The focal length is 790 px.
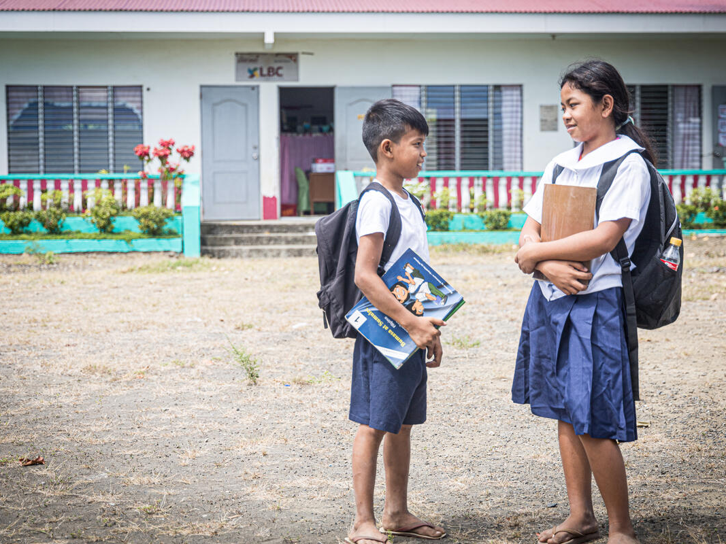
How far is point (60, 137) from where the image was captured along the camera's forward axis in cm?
1293

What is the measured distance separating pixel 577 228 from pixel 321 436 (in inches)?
72.8

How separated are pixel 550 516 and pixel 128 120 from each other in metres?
11.6

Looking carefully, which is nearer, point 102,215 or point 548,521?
point 548,521

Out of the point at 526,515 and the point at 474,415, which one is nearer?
the point at 526,515

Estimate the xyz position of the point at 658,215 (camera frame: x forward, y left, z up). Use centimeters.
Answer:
(240, -90, 17)

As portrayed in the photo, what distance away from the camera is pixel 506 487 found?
3084 millimetres

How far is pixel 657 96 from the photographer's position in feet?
44.4

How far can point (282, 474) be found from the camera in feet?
10.6

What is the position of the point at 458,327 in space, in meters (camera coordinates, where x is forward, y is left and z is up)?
(6.37, -0.77, -0.45)

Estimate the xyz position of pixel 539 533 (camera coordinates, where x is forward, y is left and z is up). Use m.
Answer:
(2.59, -0.58, -0.86)

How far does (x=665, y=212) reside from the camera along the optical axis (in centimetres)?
239

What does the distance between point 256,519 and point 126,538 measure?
0.44 meters

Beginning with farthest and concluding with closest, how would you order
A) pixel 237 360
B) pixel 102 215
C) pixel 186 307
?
1. pixel 102 215
2. pixel 186 307
3. pixel 237 360

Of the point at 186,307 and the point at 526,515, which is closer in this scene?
the point at 526,515

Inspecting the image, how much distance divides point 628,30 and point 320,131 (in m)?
5.94

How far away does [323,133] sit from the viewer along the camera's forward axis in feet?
50.2

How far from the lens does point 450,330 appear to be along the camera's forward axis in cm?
627

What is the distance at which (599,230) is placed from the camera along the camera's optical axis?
2.34 meters

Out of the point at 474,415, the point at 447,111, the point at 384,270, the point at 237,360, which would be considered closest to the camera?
the point at 384,270

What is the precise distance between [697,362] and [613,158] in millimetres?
3121

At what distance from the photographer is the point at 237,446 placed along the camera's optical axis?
361 centimetres

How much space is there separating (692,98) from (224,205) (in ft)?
26.8
